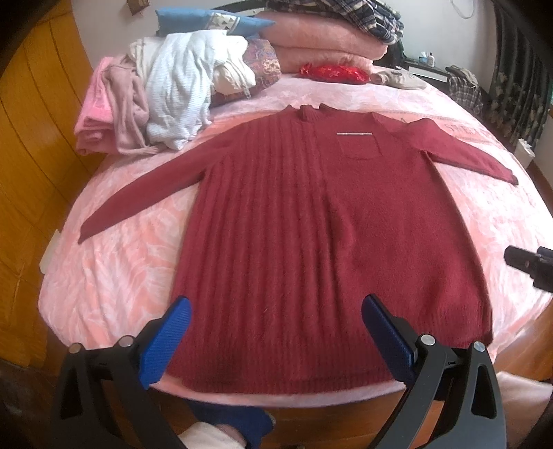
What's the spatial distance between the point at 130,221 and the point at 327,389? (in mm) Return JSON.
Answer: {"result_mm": 481}
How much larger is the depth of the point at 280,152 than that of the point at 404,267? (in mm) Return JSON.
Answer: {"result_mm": 157}
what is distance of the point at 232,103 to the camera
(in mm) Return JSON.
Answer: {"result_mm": 648}
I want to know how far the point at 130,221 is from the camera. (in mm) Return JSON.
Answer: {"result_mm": 393}
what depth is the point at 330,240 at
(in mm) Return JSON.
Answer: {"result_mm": 294}
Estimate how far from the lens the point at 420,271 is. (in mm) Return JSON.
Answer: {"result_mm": 244}
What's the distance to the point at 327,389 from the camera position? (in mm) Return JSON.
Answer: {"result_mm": 187}
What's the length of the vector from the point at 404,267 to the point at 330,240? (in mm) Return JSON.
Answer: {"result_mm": 114}
